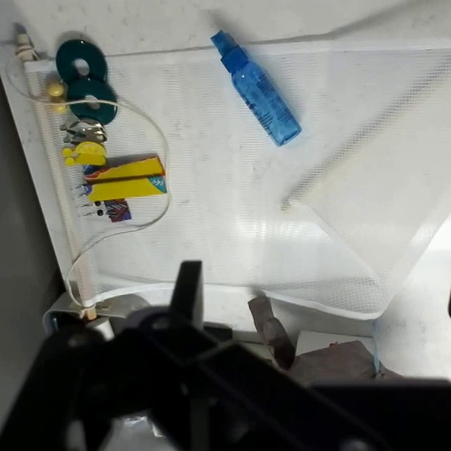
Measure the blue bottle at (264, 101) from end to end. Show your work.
Actual size ≈ 12.5 cm
Edges: (217, 32), (291, 139)
Size in pixels = √((291 - 217)² + (139 - 32)²) = 130 px
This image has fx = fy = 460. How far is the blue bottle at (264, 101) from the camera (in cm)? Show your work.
Depth = focal length × actual size / size in pixels = 460 × 12.5 / 130 = 44.2 cm
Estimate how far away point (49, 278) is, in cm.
64.5
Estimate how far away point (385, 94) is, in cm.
44.6
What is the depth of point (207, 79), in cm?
47.6
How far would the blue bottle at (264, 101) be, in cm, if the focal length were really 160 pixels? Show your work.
Depth = focal length × actual size / size in pixels = 160 × 12.5 / 130 = 15.4 cm
